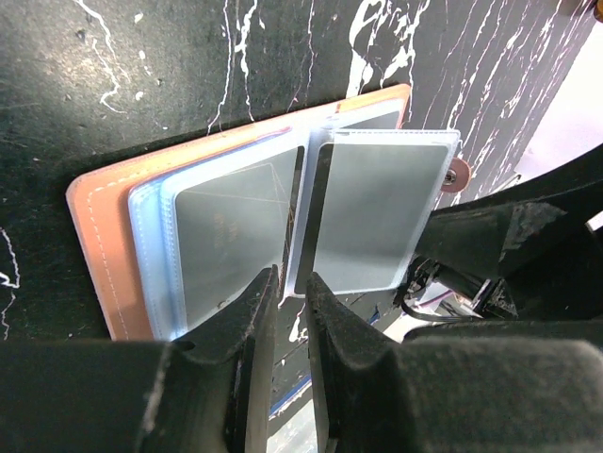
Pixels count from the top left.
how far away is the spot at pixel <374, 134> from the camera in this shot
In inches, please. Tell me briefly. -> 5.5 inches from the camera.
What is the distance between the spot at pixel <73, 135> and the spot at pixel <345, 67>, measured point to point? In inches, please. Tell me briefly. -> About 3.9 inches apart.
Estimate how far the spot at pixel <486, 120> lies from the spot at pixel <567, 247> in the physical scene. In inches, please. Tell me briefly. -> approx 7.6 inches
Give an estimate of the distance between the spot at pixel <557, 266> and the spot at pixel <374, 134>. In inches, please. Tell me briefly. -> They're about 4.4 inches apart.
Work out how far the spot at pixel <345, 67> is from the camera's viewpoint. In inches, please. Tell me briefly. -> That's 5.6 inches.
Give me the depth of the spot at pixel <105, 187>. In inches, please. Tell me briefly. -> 3.5 inches from the camera.
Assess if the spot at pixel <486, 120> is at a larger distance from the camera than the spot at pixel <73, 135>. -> Yes.
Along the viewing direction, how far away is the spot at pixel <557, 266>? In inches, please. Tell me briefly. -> Looks like 6.8 inches.
